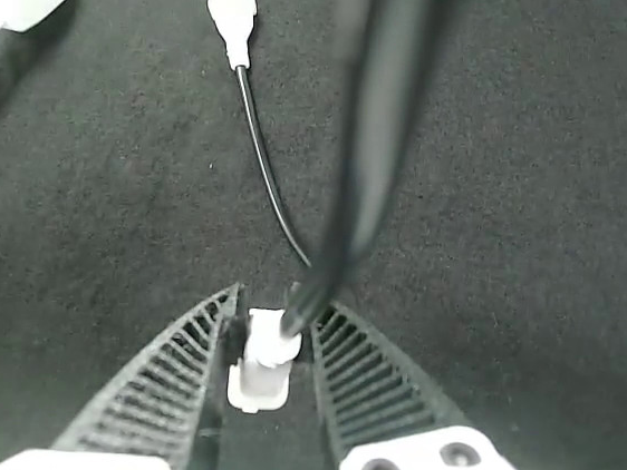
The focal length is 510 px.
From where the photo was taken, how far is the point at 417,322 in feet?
0.67

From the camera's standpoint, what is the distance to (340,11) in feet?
0.84

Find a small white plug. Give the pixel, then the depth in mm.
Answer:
(261,361), 115 mm

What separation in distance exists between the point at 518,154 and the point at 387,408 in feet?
0.56

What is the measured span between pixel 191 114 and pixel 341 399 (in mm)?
185

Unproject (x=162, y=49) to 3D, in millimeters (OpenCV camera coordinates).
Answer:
(-77, -95, 255)

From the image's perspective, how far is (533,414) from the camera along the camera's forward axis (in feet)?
0.63

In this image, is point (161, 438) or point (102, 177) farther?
point (102, 177)

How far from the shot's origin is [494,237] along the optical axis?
21.4 cm

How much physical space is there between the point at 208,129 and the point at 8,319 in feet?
0.39

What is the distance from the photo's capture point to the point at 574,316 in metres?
0.20

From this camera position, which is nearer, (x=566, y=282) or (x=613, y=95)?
(x=566, y=282)

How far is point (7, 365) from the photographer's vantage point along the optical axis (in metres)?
0.21

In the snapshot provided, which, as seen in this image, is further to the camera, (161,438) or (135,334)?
(135,334)

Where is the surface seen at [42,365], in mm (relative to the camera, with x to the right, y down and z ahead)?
(-111, 54, 207)

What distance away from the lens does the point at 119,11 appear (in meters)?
0.27

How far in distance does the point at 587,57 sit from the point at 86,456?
0.842ft

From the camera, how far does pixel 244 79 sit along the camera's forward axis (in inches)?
9.59
